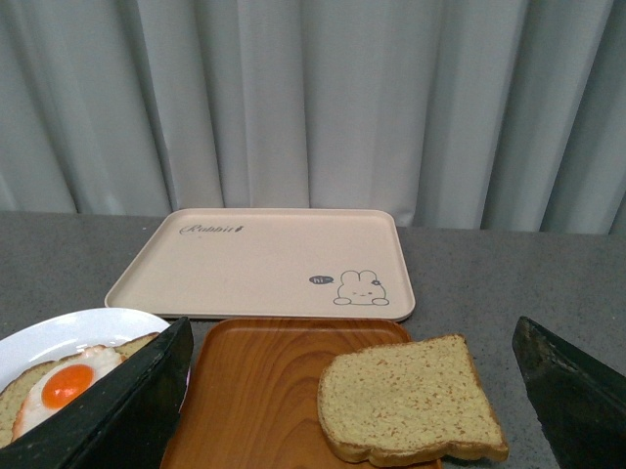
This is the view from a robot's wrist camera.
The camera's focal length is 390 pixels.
Your fingertips get to the fried egg if you move the hand 21 centimetres to the left, 19 centimetres down and 14 centimetres forward.
Laterally, the bottom bread slice located at 401,405 lies away from the gripper tips by 7 centimetres to the right.
Measured at the fingertips, my distance to the plate located at 248,414 is 29 centimetres.
Only counting the approach direction, the bottom bread slice located at 401,405 is forward of the fingertip plane by 14 centimetres.
In tool coordinates, the vertical delta from the gripper's pointing axis to the bottom bread slice located at 401,405 is 21 centimetres down.
